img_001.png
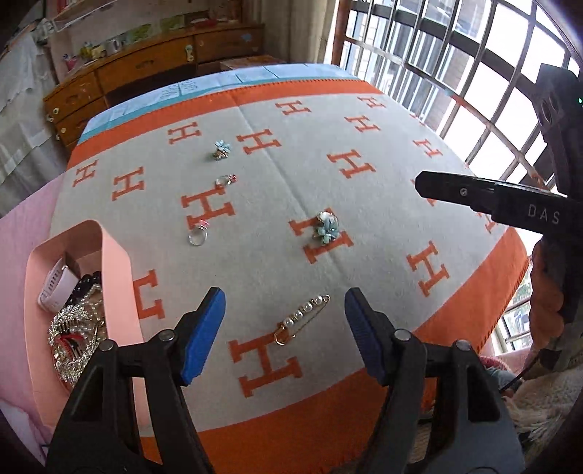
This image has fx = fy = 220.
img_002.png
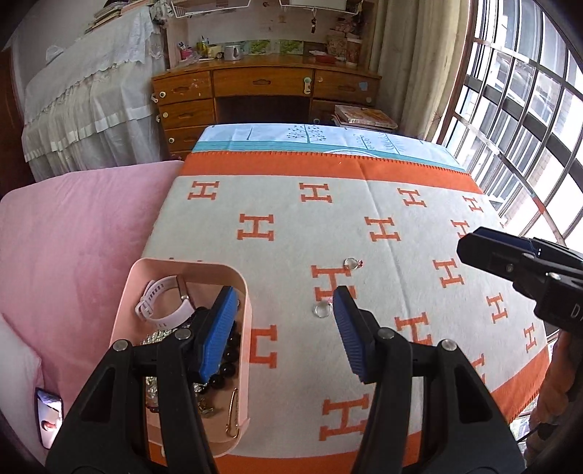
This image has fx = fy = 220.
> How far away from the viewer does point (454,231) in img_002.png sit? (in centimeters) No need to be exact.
30
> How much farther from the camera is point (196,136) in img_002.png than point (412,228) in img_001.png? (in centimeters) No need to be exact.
94
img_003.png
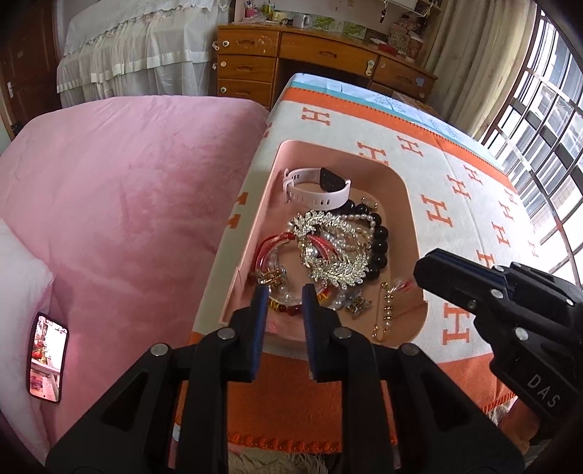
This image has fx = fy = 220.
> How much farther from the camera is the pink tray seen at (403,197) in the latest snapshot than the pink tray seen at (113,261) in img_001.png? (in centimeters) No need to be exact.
6
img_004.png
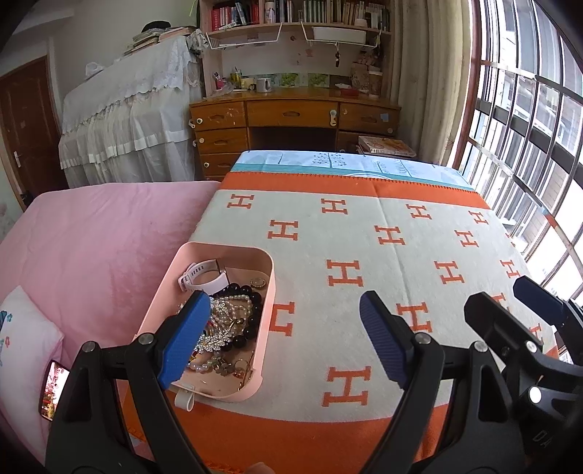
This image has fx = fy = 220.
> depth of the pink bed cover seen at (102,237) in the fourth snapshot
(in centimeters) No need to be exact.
54
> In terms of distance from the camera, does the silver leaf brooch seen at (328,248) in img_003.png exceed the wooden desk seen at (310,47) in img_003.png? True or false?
False
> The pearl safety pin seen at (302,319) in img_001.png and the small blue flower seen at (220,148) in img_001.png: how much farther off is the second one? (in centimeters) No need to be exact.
8
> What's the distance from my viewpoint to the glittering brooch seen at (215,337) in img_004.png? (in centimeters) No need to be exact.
20
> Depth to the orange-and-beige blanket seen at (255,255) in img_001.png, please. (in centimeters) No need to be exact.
19
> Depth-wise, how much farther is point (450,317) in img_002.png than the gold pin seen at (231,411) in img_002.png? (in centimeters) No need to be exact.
6
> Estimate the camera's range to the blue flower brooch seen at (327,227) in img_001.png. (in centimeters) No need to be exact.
20
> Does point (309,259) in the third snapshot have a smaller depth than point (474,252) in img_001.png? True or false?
True
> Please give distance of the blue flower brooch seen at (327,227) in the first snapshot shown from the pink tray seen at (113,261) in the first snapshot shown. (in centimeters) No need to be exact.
19
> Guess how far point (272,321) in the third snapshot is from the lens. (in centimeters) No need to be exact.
15
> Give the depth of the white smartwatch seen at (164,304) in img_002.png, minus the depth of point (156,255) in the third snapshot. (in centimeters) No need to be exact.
-9
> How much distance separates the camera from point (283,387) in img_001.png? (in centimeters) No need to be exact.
13
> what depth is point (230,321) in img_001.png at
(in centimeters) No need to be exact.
16
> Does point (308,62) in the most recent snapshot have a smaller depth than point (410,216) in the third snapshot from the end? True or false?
False
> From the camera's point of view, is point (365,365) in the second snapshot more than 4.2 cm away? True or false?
True
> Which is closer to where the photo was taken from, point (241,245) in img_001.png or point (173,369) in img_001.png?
point (173,369) in img_001.png
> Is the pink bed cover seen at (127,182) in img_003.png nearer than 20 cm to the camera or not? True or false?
False
